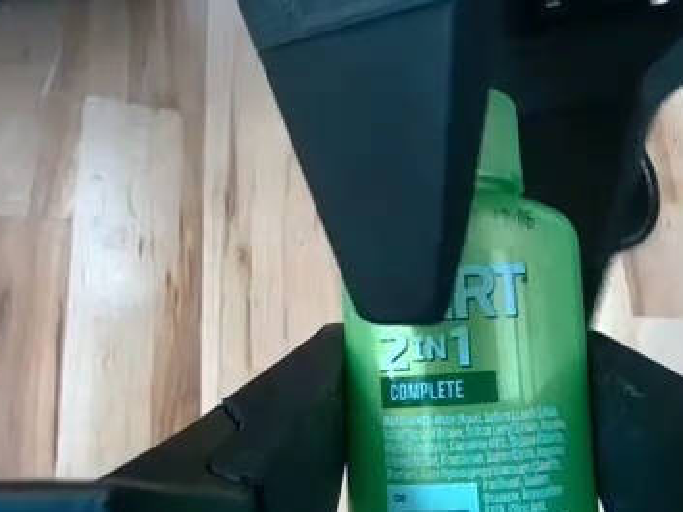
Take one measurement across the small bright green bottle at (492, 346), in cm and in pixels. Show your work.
Real span ≈ 3.6 cm
Endpoints: (347, 350), (586, 345)
Span in the image = √((586 − 347)² + (350 − 345)²) = 239 px
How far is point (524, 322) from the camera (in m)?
0.089
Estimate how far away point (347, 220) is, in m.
0.077
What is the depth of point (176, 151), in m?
0.240
